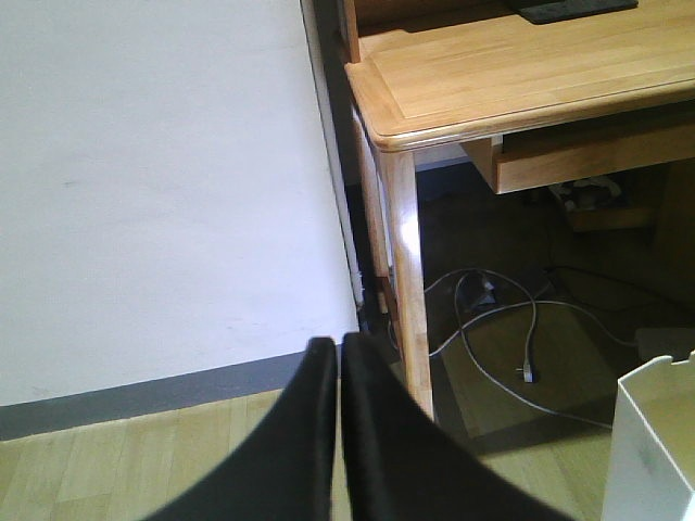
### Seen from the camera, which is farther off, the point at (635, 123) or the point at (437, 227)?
Of the point at (635, 123) and the point at (437, 227), the camera is farther from the point at (437, 227).

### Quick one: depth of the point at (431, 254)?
The point at (431, 254) lies at roughly 1656 millimetres from the camera.

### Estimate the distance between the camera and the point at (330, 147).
The camera is separated from the point at (330, 147) by 971 millimetres.

